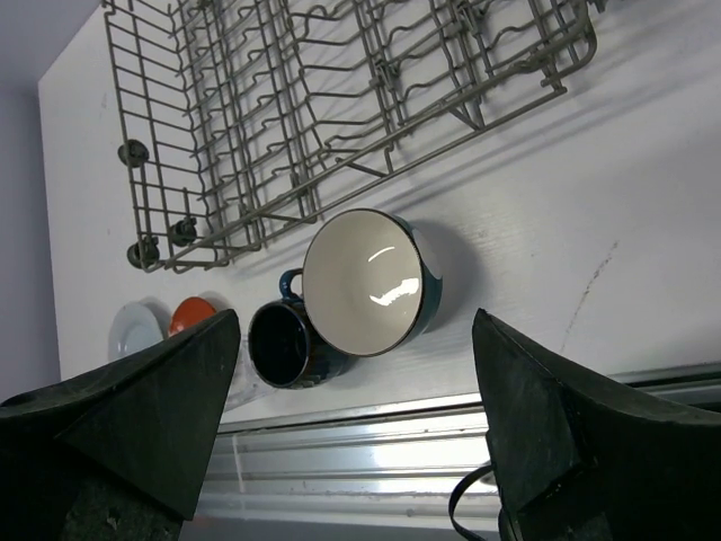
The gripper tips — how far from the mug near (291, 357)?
29.0 cm
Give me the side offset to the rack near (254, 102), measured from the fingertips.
left 12.7 cm
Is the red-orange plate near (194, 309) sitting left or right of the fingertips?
left
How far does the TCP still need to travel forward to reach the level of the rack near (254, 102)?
37.6 cm
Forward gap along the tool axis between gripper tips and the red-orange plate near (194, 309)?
21.5 cm
